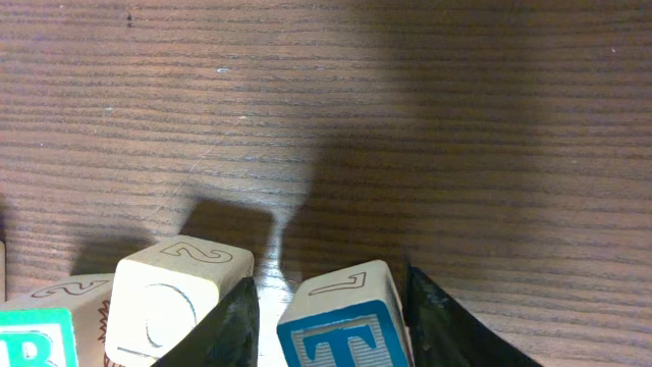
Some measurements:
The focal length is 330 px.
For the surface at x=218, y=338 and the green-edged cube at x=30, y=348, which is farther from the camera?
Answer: green-edged cube at x=30, y=348
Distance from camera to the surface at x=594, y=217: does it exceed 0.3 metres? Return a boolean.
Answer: False
